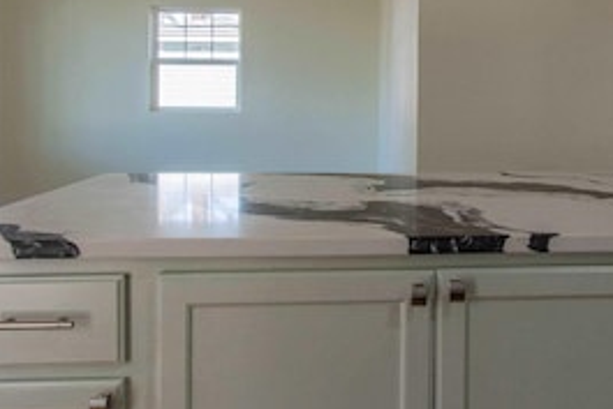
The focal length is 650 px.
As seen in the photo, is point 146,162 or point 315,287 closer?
point 315,287

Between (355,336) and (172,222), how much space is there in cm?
38

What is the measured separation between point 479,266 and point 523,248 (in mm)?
84

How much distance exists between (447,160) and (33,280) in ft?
6.74

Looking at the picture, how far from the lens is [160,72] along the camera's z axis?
6.46 m

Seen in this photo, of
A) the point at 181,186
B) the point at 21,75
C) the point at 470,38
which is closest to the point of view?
the point at 181,186

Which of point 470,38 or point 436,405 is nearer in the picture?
point 436,405

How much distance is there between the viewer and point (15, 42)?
252 inches

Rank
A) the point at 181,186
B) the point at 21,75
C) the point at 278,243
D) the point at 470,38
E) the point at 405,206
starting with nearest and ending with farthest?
the point at 278,243 → the point at 405,206 → the point at 181,186 → the point at 470,38 → the point at 21,75

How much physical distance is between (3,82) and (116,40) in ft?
3.68

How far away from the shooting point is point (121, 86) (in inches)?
254

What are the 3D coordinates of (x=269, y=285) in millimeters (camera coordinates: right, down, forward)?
(-56, 130, 1134)

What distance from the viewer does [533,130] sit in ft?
9.17

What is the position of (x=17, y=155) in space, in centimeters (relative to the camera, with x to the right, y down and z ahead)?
(-274, -51, 661)

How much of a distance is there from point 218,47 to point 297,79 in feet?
2.75

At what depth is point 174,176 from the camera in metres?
1.79

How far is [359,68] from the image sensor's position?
628 centimetres

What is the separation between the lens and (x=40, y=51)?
6426mm

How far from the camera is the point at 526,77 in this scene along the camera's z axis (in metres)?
2.76

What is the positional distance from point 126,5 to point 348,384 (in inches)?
232

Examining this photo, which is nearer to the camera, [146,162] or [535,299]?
[535,299]

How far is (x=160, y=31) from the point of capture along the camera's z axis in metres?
6.38

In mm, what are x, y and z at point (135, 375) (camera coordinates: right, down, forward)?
(-275, 275, 1171)
